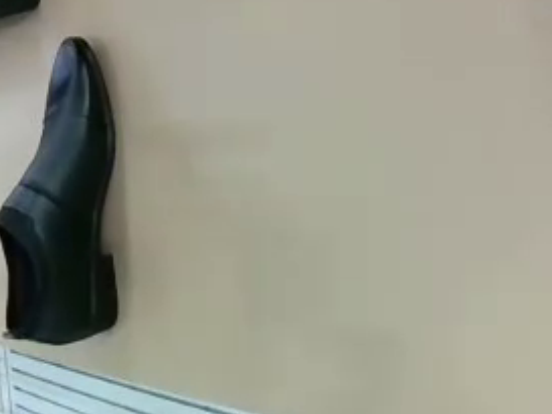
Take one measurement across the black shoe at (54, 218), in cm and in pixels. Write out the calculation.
Physical span ≈ 25.0 cm
Opposite edges: (53, 67), (56, 344)
Span in pixels = √((56 - 53)² + (344 - 67)²) = 277 px
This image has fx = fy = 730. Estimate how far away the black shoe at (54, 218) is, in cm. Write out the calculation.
Distance = focal length × physical span / span in pixels = 730 × 25.0 / 277 = 65.9 cm
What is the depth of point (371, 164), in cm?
45.9
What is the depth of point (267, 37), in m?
0.500
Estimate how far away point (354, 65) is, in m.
0.454
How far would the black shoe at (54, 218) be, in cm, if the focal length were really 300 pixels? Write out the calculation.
Distance = focal length × physical span / span in pixels = 300 × 25.0 / 277 = 27.1 cm
